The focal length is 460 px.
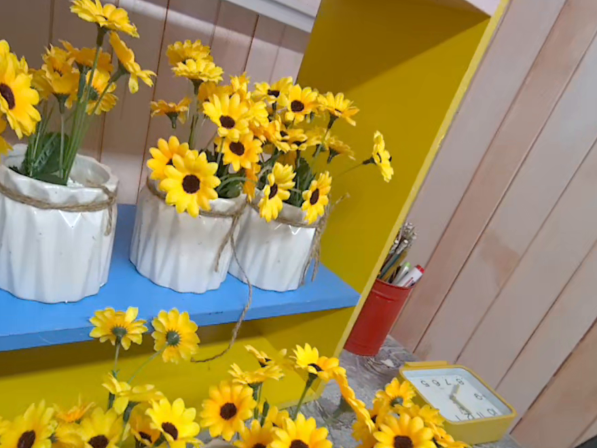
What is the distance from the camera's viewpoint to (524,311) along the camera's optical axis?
0.73 metres

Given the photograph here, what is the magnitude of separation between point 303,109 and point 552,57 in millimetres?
489

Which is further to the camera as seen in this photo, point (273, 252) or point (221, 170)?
point (273, 252)

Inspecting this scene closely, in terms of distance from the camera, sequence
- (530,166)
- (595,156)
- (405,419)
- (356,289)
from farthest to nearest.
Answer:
1. (530,166)
2. (595,156)
3. (356,289)
4. (405,419)

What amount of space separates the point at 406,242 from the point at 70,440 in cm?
49.3

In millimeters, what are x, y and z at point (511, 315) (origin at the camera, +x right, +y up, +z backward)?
(312, -135, -739)

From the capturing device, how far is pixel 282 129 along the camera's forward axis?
40.5 cm

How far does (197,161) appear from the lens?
292 mm

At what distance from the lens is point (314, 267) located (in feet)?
1.65

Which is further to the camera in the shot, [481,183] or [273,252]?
[481,183]

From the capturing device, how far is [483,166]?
78.5cm

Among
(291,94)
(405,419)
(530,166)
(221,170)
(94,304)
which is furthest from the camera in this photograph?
(530,166)

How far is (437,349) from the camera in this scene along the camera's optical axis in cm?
81.0

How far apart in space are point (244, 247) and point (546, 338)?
51.5cm

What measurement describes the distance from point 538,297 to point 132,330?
0.62 m

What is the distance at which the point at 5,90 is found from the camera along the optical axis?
222mm

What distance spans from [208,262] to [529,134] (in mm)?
567

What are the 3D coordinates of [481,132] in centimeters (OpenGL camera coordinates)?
(27.2, 12.4, -79.3)

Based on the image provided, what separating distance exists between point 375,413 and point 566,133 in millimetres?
565

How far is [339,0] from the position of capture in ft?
1.73

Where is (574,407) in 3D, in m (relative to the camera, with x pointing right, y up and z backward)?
(0.374, -0.243, -0.674)

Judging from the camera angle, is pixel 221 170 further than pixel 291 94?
No

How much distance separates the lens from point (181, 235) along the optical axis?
353 mm
